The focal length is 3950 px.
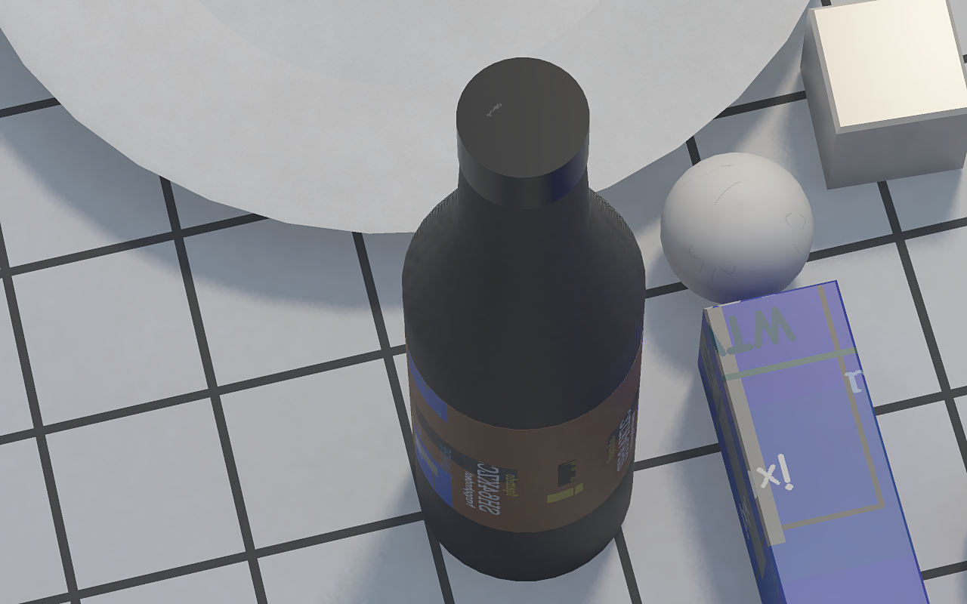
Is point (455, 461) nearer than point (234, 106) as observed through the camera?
Yes

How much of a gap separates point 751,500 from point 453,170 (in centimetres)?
13.4

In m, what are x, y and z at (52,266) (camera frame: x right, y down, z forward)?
(-0.123, -0.010, 1.123)

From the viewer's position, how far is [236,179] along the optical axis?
1110mm

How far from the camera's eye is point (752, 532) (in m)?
1.068

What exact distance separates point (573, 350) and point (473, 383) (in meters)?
0.027

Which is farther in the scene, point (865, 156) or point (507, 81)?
point (865, 156)

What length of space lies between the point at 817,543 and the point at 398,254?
158mm

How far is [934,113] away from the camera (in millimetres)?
1096

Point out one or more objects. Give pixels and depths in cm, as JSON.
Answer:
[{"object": "ball", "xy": [736, 228], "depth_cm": 108.1}, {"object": "bottle", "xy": [523, 336], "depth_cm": 94.2}]

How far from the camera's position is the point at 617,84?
1.130 m

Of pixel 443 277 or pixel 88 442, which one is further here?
pixel 88 442

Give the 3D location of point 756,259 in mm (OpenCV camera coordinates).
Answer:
(75, -12, 1083)

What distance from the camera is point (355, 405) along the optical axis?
3.628 feet

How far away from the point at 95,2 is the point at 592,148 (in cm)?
15.2

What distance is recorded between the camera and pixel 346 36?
3.762 feet

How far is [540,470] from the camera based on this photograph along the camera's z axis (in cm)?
100.6

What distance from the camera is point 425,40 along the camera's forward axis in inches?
45.11
